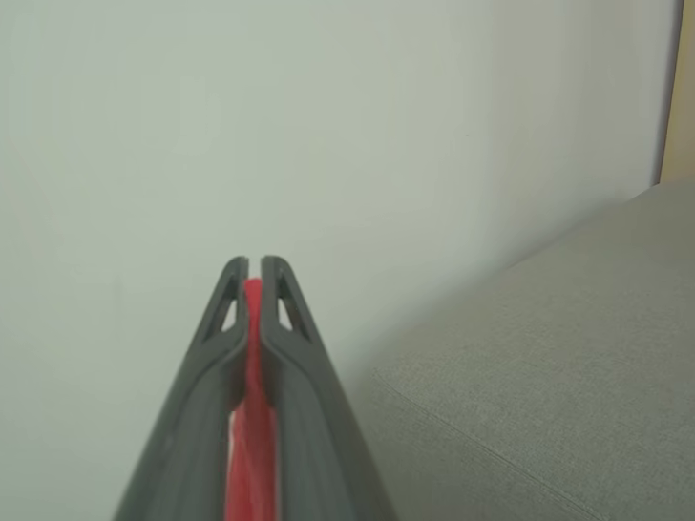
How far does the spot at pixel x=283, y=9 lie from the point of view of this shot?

Around 0.564 meters.

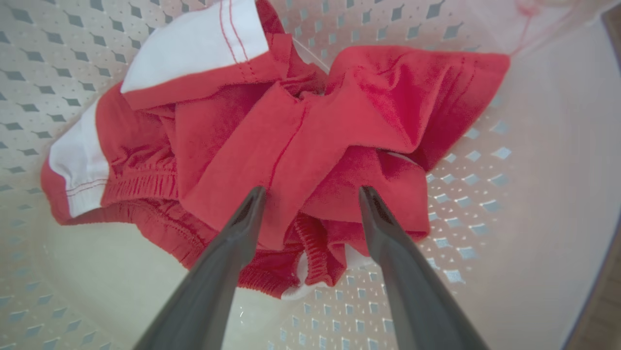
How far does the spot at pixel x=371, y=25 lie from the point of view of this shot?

Around 0.123 meters.

